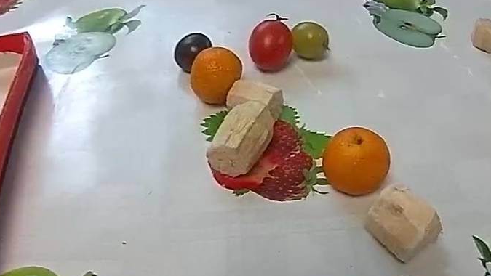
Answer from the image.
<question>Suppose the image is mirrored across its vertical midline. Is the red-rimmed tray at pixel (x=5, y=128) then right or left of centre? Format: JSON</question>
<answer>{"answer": "right"}</answer>
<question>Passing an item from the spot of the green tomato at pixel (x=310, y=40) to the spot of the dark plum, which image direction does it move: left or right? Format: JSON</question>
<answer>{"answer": "left"}</answer>
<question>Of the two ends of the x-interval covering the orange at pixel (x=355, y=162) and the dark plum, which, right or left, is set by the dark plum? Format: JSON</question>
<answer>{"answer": "left"}</answer>
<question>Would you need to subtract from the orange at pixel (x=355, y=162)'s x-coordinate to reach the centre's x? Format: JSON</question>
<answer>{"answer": "yes"}</answer>
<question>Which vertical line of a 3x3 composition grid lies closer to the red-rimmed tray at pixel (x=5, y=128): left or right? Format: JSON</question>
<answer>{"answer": "left"}</answer>
